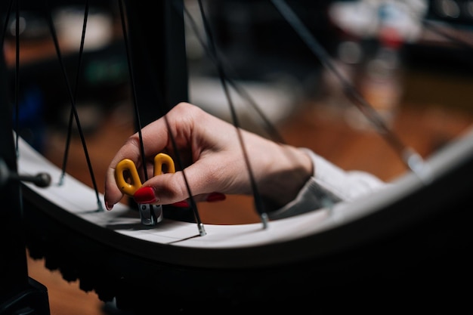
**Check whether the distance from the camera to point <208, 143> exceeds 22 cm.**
Yep

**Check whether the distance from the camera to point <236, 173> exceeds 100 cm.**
Nope

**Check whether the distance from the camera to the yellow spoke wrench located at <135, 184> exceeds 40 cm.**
Yep

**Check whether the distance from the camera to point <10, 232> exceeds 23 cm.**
Yep

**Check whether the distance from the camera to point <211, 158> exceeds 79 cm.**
Nope

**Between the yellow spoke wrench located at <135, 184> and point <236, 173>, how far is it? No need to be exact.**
8 cm

